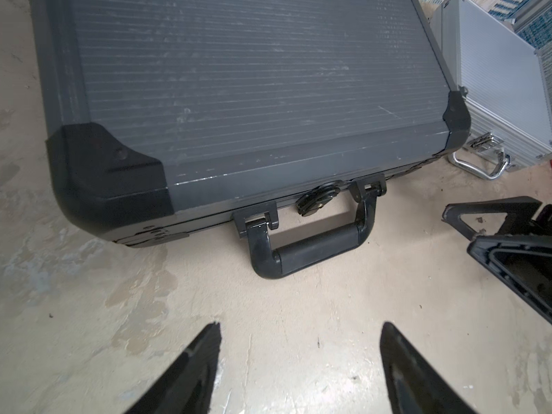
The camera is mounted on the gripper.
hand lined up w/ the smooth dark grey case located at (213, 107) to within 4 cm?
no
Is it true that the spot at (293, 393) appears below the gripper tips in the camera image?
yes
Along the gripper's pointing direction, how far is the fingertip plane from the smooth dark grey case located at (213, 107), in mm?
95 mm
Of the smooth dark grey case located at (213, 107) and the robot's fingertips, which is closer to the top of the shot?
the smooth dark grey case located at (213, 107)
